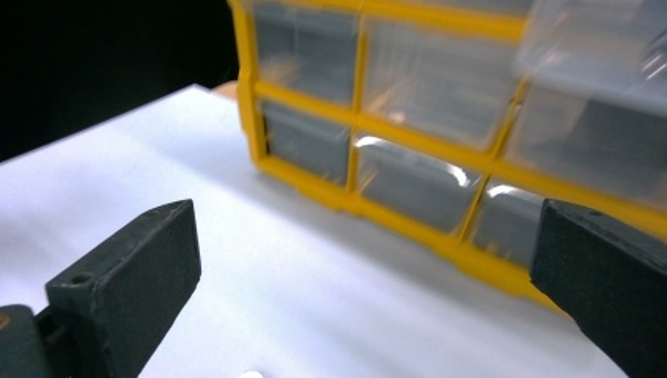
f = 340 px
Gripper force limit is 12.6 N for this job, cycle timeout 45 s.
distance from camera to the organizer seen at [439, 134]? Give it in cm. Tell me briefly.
27.2 cm from the camera.
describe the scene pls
A yellow-framed organizer with clear compartments stands on a white surface, running off the right side of the view. Dark gripper fingers show at the left and right edges, and the background at upper left is black. The image is a bit blurry.
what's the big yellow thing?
It's a yellow-framed organizer with clear compartments.
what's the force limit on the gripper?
The gripper force limit is 12.6 N.
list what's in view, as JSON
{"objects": ["yellow-framed organizer with clear compartments", "white surface", "dark gripper fingers", "small white object at the bottom edge"]}
